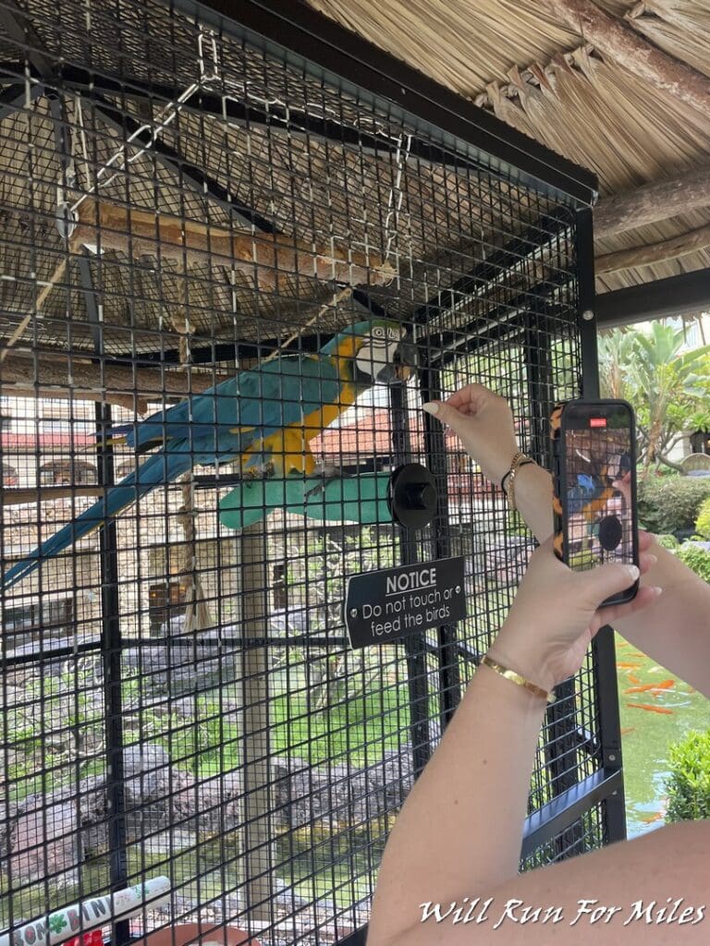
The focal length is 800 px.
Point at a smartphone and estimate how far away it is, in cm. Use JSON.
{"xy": [595, 486], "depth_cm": 62.8}
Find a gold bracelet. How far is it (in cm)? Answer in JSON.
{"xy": [518, 679], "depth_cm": 50.7}
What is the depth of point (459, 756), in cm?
49.2
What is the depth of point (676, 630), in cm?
68.3
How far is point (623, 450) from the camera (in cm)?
66.2
